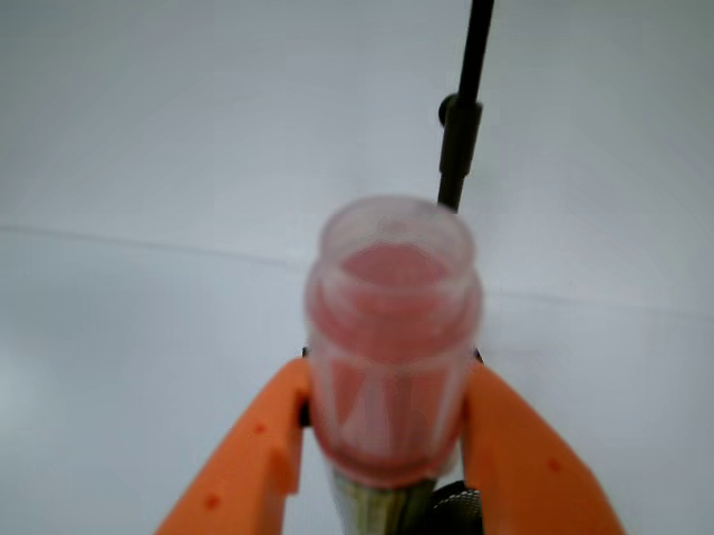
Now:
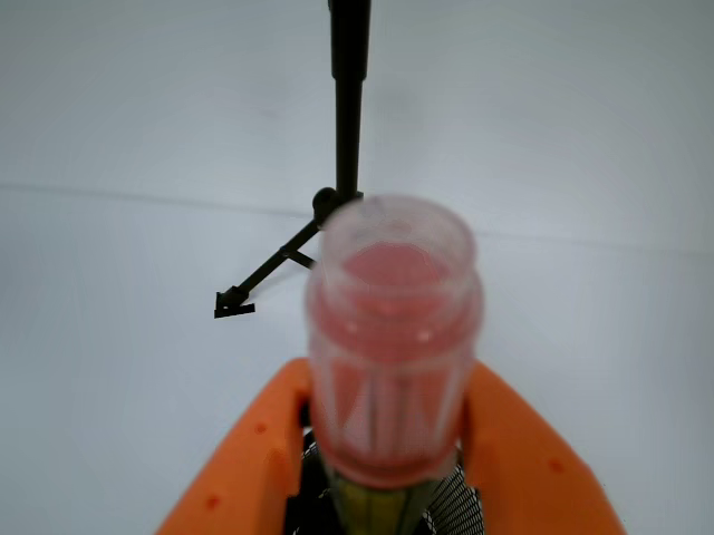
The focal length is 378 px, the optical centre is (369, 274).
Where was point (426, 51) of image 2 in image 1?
[505, 140]
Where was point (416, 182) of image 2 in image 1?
[489, 251]
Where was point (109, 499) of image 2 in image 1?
out of view
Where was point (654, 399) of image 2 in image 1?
out of view
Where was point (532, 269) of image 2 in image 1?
[609, 339]
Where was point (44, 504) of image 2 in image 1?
out of view
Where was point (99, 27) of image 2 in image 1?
[223, 120]
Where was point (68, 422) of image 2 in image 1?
[172, 470]
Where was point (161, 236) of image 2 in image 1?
[252, 295]
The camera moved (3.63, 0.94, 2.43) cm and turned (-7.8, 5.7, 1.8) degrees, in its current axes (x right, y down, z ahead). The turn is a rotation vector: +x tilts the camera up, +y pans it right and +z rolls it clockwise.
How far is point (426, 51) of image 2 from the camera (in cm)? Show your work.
Match in image 1: (505, 140)
Lens distortion: small
Corrected for the turn = (505, 140) rotated by (7.8, -5.7, -1.8) degrees = (465, 80)
Parallax in x = 465 − 426 = 39 px
Pixels from centre = 465 − 369 = 96 px
Depth = (focal length × move right − pixels from centre × move ahead) / parallax = (378 × 3.63 − 96 × 2.43) / 39 = (1372.14 − 233.28) / 39 = 1138.86 / 39 = 29.2 cm
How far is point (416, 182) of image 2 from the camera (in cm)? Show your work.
Match in image 1: (489, 251)
Lens distortion: small
Corrected for the turn = (489, 251) rotated by (7.8, -5.7, -1.8) degrees = (449, 197)
Parallax in x = 449 − 416 = 33 px
Pixels from centre = 449 − 369 = 80 px
Depth = (focal length × move right − pixels from centre × move ahead) / parallax = (378 × 3.63 − 80 × 2.43) / 33 = (1372.14 − 194.4) / 33 = 1177.74 / 33 = 35.7 cm
